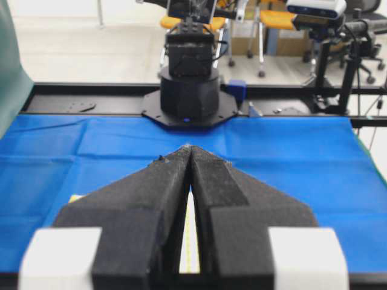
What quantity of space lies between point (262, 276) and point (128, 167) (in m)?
0.62

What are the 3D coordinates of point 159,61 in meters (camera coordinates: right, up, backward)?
(-0.245, 0.725, -3.452)

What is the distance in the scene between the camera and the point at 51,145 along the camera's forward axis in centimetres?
73.1

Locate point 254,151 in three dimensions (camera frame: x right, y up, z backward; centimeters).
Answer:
(12.7, -1.6, -71.7)

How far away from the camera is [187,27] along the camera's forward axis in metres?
0.73

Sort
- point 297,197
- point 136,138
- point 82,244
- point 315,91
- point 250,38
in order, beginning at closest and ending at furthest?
point 82,244 → point 297,197 → point 136,138 → point 315,91 → point 250,38

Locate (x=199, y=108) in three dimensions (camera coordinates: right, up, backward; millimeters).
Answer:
(27, 71, -783)

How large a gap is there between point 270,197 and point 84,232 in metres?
0.04

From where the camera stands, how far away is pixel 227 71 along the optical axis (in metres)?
3.20

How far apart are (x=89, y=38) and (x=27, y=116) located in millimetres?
3447

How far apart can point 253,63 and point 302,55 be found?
0.48 metres

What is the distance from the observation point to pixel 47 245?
6.9cm

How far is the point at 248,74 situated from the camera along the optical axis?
3.14 m

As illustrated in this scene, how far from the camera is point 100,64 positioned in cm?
338.1

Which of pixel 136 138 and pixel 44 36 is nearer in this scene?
pixel 136 138

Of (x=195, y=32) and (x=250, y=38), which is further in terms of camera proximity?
(x=250, y=38)

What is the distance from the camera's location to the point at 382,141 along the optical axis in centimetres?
84.5

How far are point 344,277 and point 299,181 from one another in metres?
0.59

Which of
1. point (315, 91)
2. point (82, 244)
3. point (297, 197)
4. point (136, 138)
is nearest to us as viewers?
point (82, 244)

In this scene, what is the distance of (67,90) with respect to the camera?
0.95 meters

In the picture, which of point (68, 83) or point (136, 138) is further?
point (68, 83)

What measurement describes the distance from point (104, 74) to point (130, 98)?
235.4 centimetres

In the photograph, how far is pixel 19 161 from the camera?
684mm
